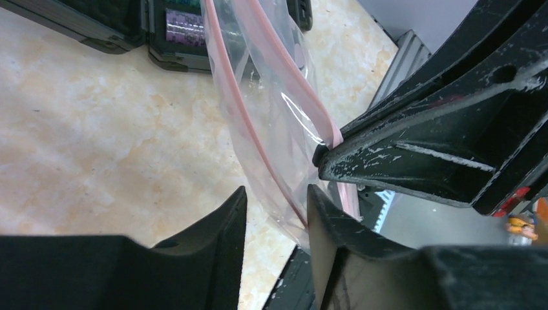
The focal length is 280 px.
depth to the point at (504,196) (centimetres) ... 12.6
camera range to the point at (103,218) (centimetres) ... 31.4
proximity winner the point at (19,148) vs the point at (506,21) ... point at (506,21)
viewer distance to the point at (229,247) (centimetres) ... 7.4
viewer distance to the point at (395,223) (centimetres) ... 51.1
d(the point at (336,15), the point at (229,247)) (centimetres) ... 55.8
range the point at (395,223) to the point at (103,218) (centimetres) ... 46.0
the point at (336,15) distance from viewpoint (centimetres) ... 53.3
